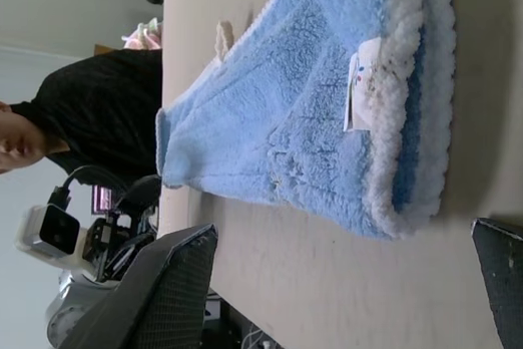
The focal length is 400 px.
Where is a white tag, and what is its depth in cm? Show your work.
Pixel: (365, 61)
Opposite edges: (357, 130), (366, 41)
Span in the image = sqrt((366 - 357)**2 + (130 - 41)**2) = 89 px
Physical span ~ 2.2 cm
Distance = focal length * physical span / span in the image = 400 * 2.2 / 89 = 9.9 cm
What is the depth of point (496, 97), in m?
0.10
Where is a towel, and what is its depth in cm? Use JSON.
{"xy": [327, 63], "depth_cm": 12.6}
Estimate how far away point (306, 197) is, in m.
0.12
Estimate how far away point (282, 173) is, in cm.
14.0
